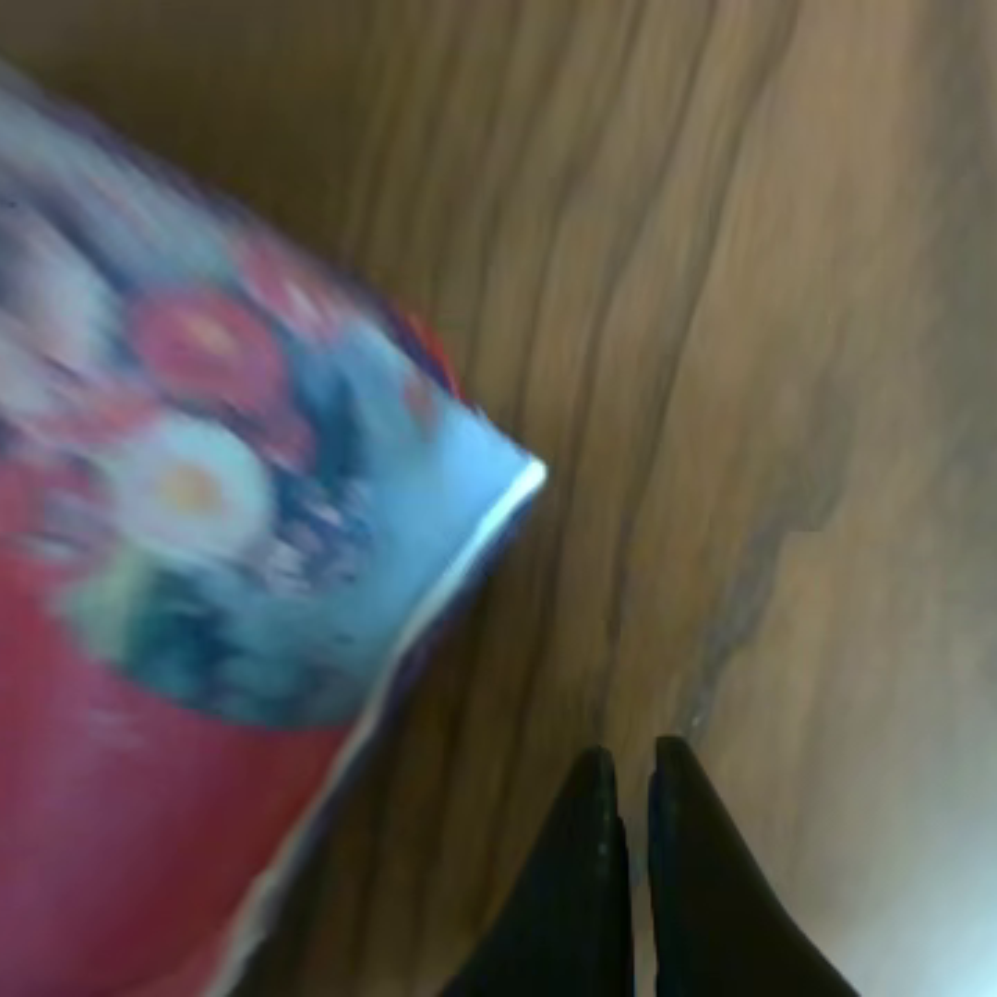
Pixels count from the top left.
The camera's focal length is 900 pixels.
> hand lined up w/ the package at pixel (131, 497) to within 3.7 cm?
no
